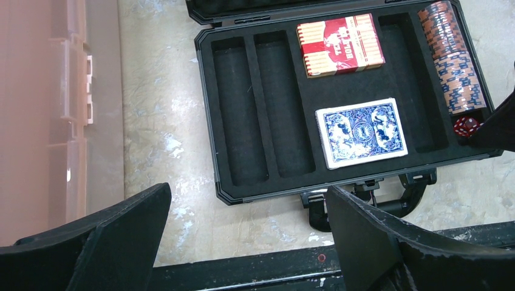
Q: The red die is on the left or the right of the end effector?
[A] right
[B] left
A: [A]
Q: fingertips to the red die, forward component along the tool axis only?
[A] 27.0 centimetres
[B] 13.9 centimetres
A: [B]
